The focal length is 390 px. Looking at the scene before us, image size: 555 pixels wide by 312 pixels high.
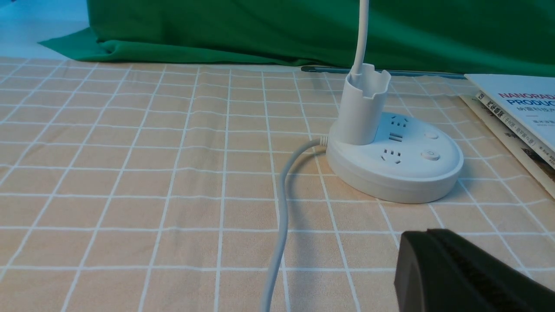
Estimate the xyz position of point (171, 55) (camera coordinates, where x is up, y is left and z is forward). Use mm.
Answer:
(173, 176, 643)

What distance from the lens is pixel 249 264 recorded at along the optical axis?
1.003 ft

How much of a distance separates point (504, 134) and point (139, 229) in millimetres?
433

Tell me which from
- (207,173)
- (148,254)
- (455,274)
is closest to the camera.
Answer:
(455,274)

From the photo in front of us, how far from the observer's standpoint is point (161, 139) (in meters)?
0.45

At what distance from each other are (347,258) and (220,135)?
0.723 feet

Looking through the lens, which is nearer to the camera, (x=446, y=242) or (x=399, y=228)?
(x=446, y=242)

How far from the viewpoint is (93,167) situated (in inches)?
15.43

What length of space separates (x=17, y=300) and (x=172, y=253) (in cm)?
10.4

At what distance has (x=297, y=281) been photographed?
297mm

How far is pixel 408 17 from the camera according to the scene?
0.61 meters

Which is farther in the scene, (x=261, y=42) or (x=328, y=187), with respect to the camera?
(x=261, y=42)

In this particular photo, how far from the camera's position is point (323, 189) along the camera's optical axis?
39.1cm

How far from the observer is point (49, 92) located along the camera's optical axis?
517 millimetres

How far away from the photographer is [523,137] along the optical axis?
1.473 feet

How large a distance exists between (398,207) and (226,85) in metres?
0.33

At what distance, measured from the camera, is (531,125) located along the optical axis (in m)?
0.44

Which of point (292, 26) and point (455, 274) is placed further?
point (292, 26)

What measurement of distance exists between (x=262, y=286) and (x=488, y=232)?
0.21 metres

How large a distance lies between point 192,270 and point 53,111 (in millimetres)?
310

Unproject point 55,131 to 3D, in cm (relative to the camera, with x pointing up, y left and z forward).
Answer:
(3.3, 25.0, 44.0)

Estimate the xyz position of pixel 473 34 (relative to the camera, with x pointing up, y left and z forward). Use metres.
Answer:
(0.202, -0.310, 0.630)

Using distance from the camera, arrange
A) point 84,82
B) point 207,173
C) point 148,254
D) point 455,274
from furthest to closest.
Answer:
point 84,82 → point 207,173 → point 148,254 → point 455,274
